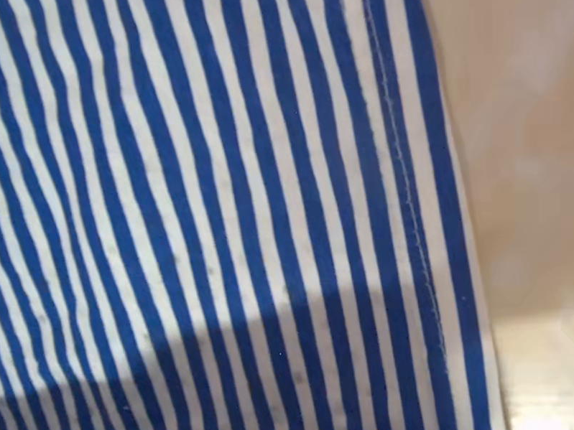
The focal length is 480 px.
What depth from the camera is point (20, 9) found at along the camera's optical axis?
0.150 metres

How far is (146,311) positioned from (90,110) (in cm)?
5.3

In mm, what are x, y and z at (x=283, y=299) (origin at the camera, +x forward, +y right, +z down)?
(132, 0, 21)

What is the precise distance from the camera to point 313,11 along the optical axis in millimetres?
115

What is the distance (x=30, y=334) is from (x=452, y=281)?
0.441 feet

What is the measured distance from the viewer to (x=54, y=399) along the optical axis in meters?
0.175

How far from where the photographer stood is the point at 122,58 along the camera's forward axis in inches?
5.49

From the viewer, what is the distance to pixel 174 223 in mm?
143

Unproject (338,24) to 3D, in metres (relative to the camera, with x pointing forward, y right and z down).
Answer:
(0.113, 0.013, -0.040)

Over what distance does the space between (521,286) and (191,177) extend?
0.088m

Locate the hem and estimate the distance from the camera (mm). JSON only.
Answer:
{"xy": [419, 131], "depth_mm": 109}

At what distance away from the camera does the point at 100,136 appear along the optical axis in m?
0.147

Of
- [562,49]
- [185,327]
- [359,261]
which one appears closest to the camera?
[562,49]

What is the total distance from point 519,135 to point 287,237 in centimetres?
6.2

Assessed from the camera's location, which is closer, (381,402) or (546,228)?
(546,228)

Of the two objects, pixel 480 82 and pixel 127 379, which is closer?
pixel 480 82

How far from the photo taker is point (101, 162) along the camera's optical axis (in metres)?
0.149

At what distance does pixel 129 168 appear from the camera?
0.145 metres
